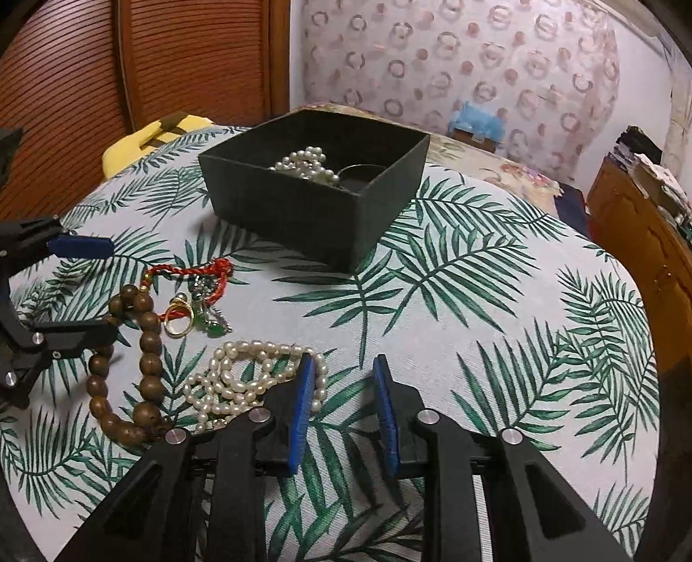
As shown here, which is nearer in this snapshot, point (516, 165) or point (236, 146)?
point (236, 146)

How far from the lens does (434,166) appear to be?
0.26m

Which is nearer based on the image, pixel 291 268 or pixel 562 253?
pixel 291 268

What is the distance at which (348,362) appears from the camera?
0.431ft

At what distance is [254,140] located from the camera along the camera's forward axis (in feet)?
0.66

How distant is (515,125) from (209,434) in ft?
7.02

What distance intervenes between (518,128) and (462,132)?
447mm

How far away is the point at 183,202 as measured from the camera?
0.728ft

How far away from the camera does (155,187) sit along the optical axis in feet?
0.81

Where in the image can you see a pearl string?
(307, 164)

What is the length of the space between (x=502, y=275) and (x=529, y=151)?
1981 millimetres

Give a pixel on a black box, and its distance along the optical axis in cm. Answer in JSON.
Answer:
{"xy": [318, 202], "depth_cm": 13.8}

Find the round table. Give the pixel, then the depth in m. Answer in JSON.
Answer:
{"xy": [503, 306], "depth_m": 0.157}

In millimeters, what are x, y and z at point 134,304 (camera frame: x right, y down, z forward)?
(-126, 12, 131)

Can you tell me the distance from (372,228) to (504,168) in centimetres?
117.7

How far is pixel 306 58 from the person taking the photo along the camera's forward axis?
5.461 feet

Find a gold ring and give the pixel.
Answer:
(178, 327)

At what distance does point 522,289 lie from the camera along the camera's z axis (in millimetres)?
167

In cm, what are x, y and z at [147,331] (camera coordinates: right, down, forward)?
(-11.0, 2.7, 12.4)

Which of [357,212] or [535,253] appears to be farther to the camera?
[535,253]

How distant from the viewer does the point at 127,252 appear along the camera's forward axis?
0.585ft
